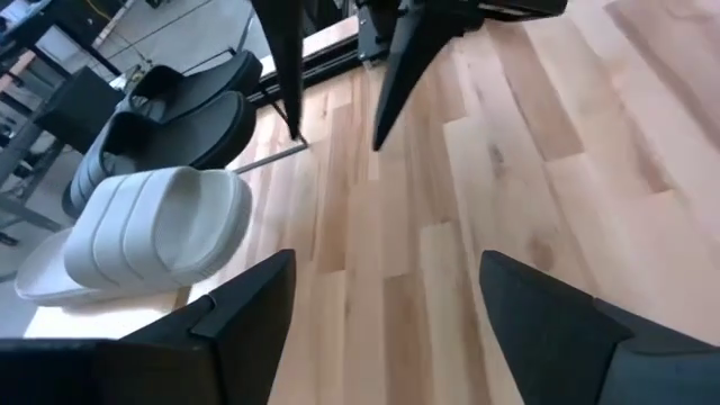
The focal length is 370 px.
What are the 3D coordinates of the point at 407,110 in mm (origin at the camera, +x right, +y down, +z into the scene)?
(65, -135, 519)

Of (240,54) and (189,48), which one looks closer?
(240,54)

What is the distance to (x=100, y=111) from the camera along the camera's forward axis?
3040 mm

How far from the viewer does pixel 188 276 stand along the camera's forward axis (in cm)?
25.9

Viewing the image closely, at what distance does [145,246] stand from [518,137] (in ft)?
1.242

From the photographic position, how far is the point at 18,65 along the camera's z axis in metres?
2.934

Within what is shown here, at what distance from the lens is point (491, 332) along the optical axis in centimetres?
31.5

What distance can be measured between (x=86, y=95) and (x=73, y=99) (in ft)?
0.408

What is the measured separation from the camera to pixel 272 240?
494 mm

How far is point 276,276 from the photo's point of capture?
86 millimetres

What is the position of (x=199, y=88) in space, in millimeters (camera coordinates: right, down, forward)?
(-186, -134, 415)

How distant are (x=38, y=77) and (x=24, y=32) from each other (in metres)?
0.369

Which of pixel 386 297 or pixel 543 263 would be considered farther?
pixel 386 297

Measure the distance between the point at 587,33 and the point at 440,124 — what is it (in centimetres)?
21.2

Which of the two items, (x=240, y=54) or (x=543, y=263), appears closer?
(x=543, y=263)

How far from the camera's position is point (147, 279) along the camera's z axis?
0.259 metres

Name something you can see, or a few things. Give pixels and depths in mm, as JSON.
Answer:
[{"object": "stowed grey slide", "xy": [158, 230], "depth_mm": 265}]

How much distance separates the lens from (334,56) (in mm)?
670
